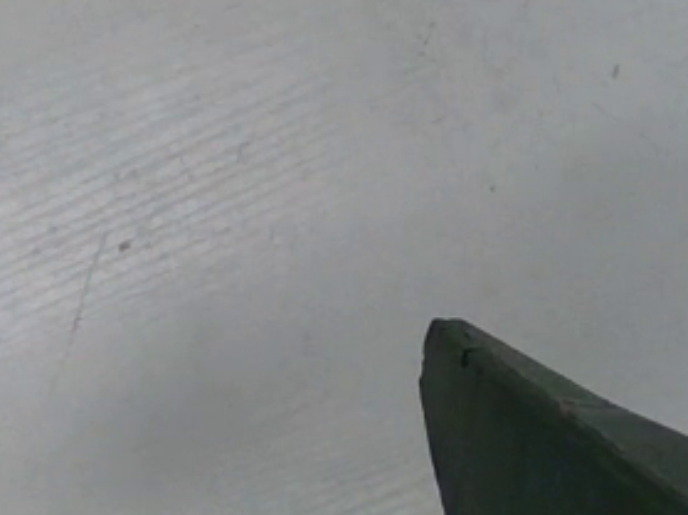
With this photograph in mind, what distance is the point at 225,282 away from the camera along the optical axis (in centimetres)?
33.0

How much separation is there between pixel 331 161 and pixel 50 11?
0.100 metres

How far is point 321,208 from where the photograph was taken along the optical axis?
334 mm

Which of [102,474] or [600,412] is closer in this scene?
[600,412]

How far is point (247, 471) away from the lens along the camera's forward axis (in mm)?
330

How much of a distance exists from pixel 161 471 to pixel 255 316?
56 mm

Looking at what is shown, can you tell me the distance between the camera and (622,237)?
0.347 metres

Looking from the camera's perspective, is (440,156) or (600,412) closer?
(600,412)

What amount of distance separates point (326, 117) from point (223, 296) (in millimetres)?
64

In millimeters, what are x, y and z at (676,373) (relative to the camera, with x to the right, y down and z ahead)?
(98, 35, 349)

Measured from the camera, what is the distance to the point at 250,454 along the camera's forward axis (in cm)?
33.0

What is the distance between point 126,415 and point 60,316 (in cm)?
3.7

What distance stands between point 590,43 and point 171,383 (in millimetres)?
167

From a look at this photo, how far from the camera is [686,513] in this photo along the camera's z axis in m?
0.086

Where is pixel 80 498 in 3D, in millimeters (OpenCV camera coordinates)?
(-81, 75, 323)

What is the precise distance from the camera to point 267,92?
33.2cm

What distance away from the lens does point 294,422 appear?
0.332 meters

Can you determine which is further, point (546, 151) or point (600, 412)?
point (546, 151)

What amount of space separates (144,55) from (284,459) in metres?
0.132

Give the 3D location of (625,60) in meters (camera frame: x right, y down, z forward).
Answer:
(0.084, -0.061, 0.348)

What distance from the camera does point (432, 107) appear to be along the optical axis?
1.112ft
